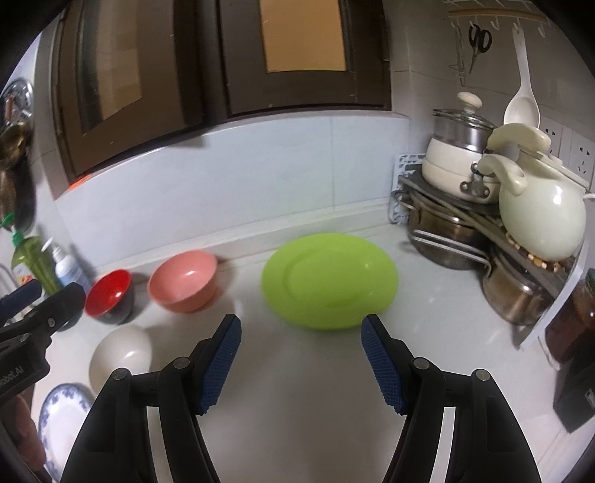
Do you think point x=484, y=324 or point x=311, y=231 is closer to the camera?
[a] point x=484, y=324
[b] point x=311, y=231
[a]
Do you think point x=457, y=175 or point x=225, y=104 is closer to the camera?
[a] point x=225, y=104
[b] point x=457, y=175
[b]
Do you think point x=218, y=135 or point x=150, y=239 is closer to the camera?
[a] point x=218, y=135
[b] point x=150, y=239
[a]
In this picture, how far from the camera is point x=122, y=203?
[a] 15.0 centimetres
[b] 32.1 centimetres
[b]
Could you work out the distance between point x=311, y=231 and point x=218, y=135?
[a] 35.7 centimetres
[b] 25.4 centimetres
[b]
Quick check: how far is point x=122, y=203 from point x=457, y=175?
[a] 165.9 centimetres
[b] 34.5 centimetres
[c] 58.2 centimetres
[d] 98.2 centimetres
[c]
